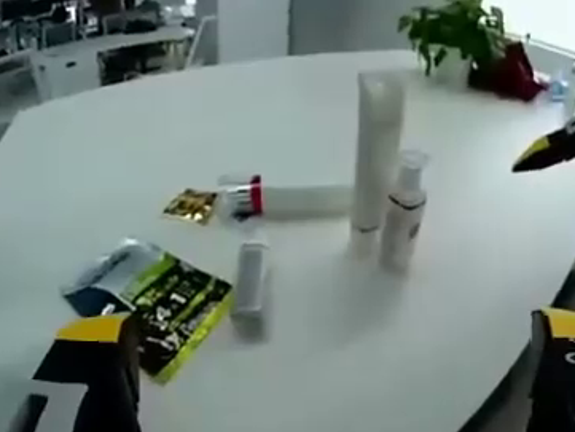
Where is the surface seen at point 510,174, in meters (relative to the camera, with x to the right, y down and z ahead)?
(0.374, -0.059, 0.477)

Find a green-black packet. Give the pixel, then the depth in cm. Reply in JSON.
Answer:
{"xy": [155, 294], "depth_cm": 30.6}

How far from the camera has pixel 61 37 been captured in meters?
2.93

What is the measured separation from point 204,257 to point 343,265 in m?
0.14

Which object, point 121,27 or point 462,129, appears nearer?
point 462,129

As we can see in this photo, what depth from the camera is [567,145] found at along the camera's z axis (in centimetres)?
22.7

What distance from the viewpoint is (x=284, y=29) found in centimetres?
287.4

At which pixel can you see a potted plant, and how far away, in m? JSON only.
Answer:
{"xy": [462, 27], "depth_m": 0.802}

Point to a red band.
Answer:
(257, 196)

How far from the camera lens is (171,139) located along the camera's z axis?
0.60m

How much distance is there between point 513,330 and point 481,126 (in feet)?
1.84

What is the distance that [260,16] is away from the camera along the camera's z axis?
2.68 meters

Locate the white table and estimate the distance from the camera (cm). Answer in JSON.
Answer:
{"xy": [343, 416], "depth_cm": 21.4}

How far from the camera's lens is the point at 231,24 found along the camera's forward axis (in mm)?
2586

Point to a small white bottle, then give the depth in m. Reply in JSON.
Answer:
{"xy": [249, 286], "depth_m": 0.285}

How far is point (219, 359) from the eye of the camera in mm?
256

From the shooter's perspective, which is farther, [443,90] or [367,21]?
[367,21]

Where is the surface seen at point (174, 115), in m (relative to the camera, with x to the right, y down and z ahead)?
(-0.258, -0.213, 0.701)

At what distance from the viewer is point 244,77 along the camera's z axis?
38.53 inches

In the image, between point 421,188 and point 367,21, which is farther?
point 367,21

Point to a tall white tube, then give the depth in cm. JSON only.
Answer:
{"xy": [378, 152], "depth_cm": 28.3}

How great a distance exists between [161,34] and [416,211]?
107.17 inches

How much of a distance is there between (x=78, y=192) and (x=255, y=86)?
1.921 ft
